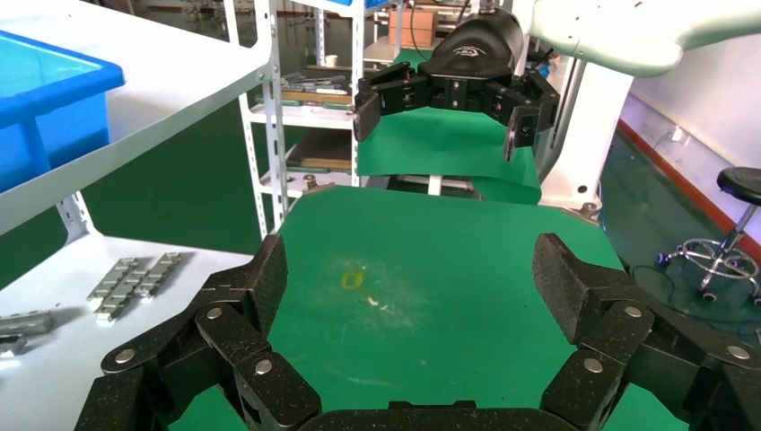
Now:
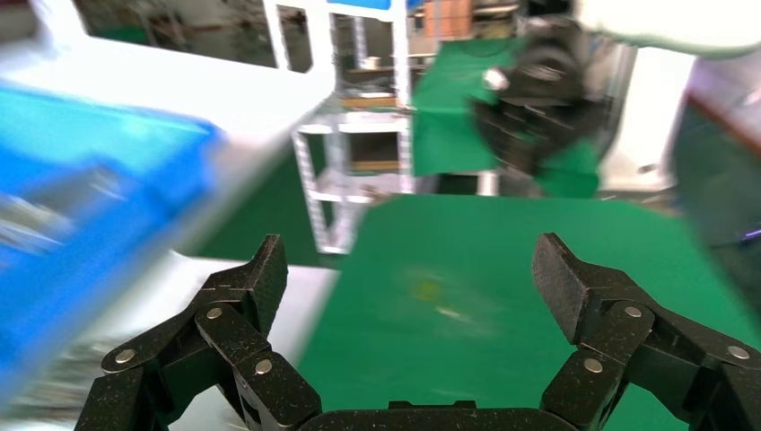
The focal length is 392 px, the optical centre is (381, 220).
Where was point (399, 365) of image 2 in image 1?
[315, 351]
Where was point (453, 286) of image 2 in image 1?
[381, 277]
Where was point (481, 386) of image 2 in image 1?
[396, 375]
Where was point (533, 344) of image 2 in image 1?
[452, 336]
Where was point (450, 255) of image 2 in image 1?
[381, 247]
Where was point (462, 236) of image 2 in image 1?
[396, 230]
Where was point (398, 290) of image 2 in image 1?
[325, 278]
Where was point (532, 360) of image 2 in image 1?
[449, 352]
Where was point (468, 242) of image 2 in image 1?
[402, 236]
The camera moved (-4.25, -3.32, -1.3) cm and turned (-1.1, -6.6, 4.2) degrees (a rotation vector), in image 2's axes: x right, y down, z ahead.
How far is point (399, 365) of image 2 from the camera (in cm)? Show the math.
In image 1: (315, 351)
Lens distortion: small
Without the rotation = (315, 351) rotated by (1.1, 6.6, -4.2) degrees = (370, 344)
Shift in x = 370 - 399 = -29 px
Pixels from centre = 370 - 381 = -11 px
Depth = (focal length * move right - pixels from centre * move ahead) / shift = (392 * (-4.25) - (-11) * (-1.3)) / (-29) = (-1666 - 14.3) / (-29) = -1680.3 / (-29) = 57.9 cm
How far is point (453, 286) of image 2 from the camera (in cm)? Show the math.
In image 1: (381, 277)
Lens distortion: small
Without the rotation = (381, 277) rotated by (1.1, 6.6, -4.2) degrees = (430, 268)
Shift in x = 430 - 453 = -23 px
Pixels from centre = 430 - 381 = 49 px
Depth = (focal length * move right - pixels from centre * move ahead) / shift = (392 * (-4.25) - 49 * (-1.3)) / (-23) = (-1666 - (-63.7)) / (-23) = -1602.3 / (-23) = 69.7 cm
